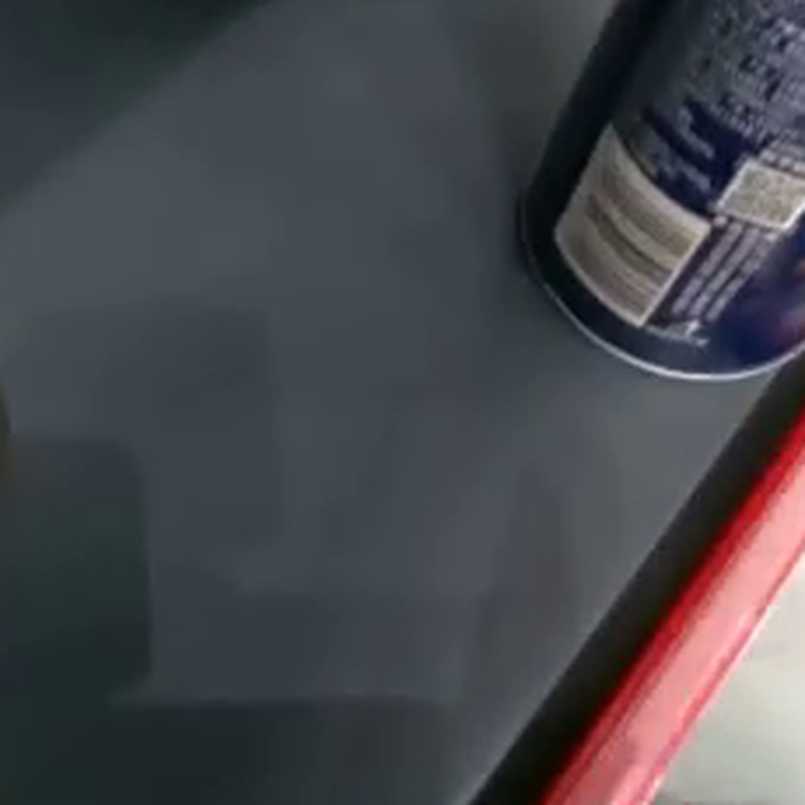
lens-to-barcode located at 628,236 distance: 20.1 cm
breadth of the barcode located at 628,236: 2.4 cm
